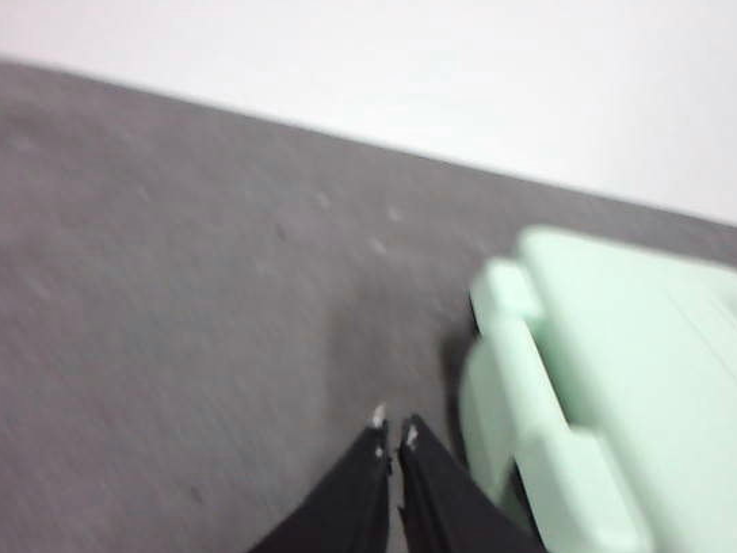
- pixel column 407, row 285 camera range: 43.6 centimetres.
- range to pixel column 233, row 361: 32.3 centimetres.
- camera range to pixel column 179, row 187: 48.1 centimetres.
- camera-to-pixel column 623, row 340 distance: 26.0 centimetres.
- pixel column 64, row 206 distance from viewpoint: 41.4 centimetres.
